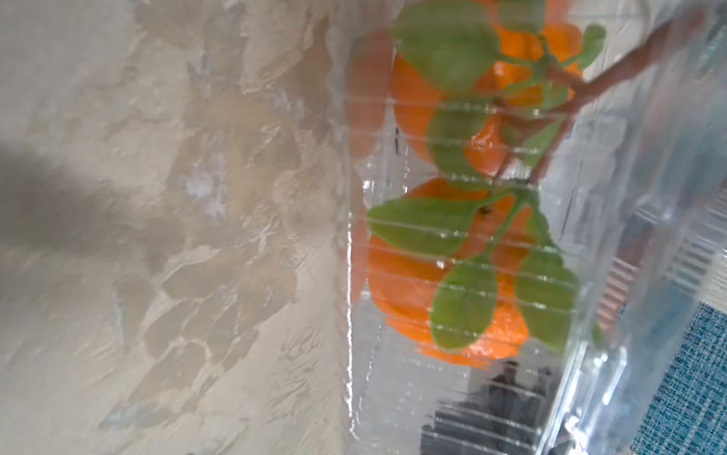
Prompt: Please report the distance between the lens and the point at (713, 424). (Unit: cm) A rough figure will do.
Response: 54 centimetres

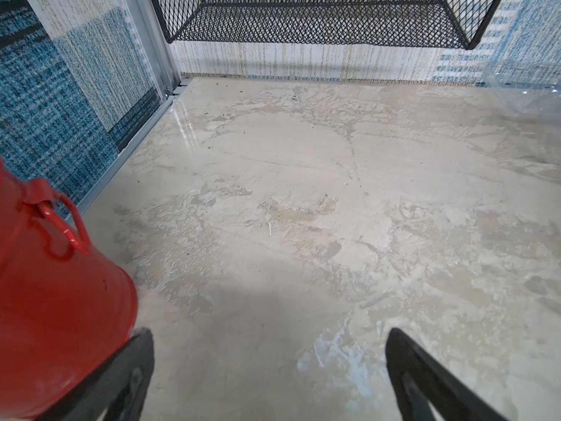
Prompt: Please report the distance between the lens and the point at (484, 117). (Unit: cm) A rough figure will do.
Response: 29 centimetres

